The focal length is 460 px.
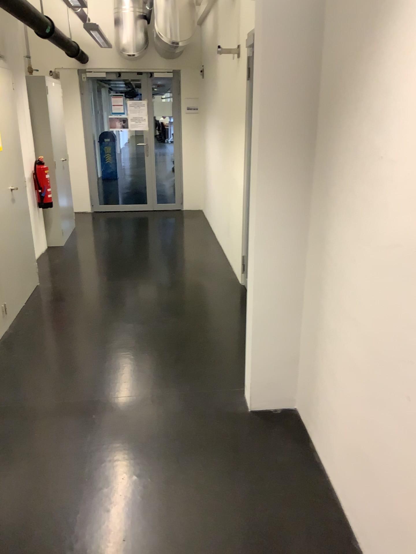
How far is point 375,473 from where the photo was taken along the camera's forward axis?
5.21 feet

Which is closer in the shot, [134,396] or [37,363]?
[134,396]

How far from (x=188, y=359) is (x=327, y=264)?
53.5 inches

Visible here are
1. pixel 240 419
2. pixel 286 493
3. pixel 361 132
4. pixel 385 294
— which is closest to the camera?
pixel 385 294

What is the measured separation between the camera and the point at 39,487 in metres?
2.01

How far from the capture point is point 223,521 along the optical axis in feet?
6.09

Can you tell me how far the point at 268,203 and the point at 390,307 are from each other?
0.85 metres

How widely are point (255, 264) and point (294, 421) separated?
2.88ft

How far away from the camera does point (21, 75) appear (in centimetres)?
390

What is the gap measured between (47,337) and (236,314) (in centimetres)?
143

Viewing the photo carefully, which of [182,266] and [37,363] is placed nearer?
[37,363]

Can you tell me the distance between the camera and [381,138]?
146 centimetres

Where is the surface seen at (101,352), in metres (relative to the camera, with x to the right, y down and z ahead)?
(-0.71, 0.55, 3.09)

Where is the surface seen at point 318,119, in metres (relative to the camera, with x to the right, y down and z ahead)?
(0.49, -0.67, 2.03)

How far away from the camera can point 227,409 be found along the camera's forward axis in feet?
8.27

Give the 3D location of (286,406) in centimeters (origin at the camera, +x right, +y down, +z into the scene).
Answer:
(43, 74, 251)

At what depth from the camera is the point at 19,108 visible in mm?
3762

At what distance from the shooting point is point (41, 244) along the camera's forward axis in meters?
4.77

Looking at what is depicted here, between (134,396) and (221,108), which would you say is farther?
(221,108)

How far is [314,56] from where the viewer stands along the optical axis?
6.39ft

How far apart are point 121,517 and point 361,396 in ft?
3.54

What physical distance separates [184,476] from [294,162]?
59.0 inches

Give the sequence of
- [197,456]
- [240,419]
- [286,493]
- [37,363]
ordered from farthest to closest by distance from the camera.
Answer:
[37,363] → [240,419] → [197,456] → [286,493]
